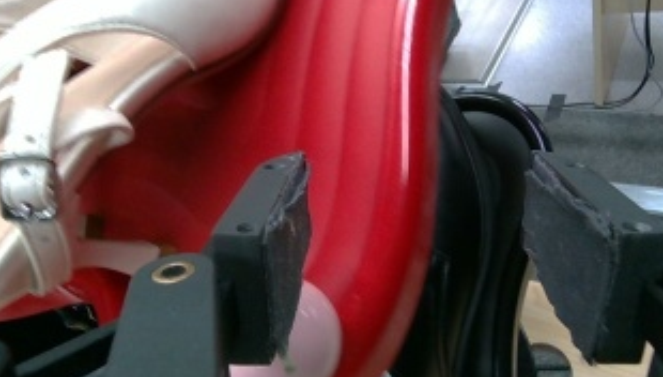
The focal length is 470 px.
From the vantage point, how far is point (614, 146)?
4.441 ft

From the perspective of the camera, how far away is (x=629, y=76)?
1517mm

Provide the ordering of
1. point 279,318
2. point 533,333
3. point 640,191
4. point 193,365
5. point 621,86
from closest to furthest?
point 193,365 → point 279,318 → point 533,333 → point 640,191 → point 621,86

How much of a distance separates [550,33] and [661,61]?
0.46 m

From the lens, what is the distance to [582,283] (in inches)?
3.04

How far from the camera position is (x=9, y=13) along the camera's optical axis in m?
0.19

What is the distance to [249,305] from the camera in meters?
0.07

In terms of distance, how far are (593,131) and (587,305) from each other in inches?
62.46

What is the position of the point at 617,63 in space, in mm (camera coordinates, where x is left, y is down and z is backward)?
(-1024, -448, -1546)

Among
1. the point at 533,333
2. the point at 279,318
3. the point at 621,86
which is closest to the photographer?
the point at 279,318

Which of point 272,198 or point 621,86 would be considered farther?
point 621,86

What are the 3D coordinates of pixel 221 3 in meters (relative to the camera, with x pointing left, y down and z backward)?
(0.039, -0.067, -0.169)

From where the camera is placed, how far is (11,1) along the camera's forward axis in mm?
187

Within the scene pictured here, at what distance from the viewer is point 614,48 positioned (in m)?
1.48

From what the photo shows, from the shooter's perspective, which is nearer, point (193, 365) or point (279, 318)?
point (193, 365)

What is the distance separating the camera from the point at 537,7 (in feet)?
6.56

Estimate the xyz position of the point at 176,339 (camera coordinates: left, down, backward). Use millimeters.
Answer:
(18, 18, -58)

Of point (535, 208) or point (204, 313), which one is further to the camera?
point (535, 208)

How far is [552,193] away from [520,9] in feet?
7.48

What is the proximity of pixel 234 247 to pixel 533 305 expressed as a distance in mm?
437

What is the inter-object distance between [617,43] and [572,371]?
1.50 meters

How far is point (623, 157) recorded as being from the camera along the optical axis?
4.328 feet
